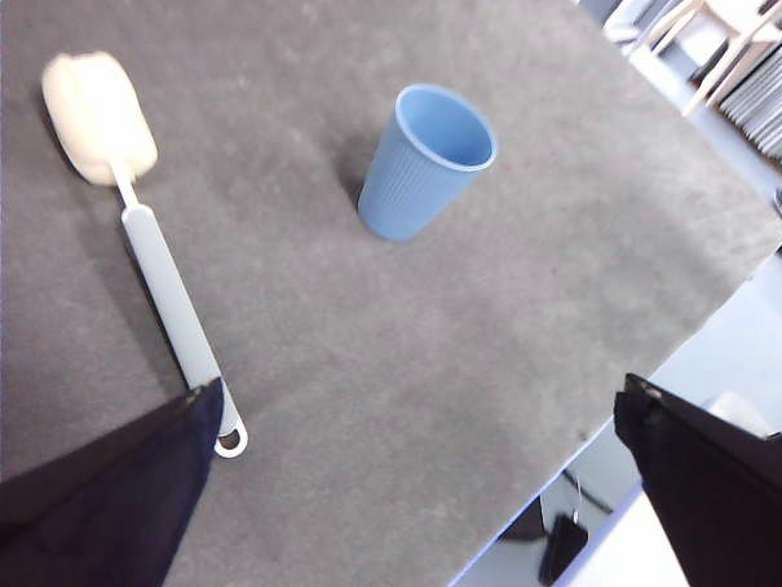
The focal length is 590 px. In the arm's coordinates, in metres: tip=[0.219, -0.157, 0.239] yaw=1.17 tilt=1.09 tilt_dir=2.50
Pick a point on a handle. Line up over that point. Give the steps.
Handle: pixel (197, 360)
Going straight down, the gripper lands: below the image
Gap right in the image ~ -0.045 m
Gap up in the image ~ 0.112 m
Image right, in the arm's axes = (cos(yaw), sin(yaw)) = (cos(1.17), sin(1.17)) = (0.390, 0.921)
Image up, in the arm's axes = (-sin(yaw), cos(yaw)) = (-0.921, 0.390)
Move = gap right * image right + gap up * image up = -0.045 * (0.390, 0.921) + 0.112 * (-0.921, 0.390) = (-0.121, 0.002) m
Target = tip + move = (0.219, -0.157) + (-0.121, 0.002) = (0.098, -0.155) m
Length of the move = sqrt((-0.121)**2 + 0.002**2) = 0.121 m
Lined up before moving (within 0.02 m)? 0.121 >= 0.02, so no
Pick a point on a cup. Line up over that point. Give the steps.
Cup: pixel (453, 127)
Going straight down, the gripper lands: below the image
Gap right in the image ~ 0.089 m
Gap up in the image ~ 0.315 m
Image right, in the arm's axes = (cos(yaw), sin(yaw)) = (cos(1.17), sin(1.17)) = (0.390, 0.921)
Image up, in the arm's axes = (-sin(yaw), cos(yaw)) = (-0.921, 0.390)
Move = gap right * image right + gap up * image up = 0.089 * (0.390, 0.921) + 0.315 * (-0.921, 0.390) = (-0.255, 0.205) m
Target = tip + move = (0.219, -0.157) + (-0.255, 0.205) = (-0.036, 0.048) m
Length of the move = sqrt((-0.255)**2 + 0.205**2) = 0.327 m
Lined up before moving (within 0.02 m)? 0.327 >= 0.02, so no
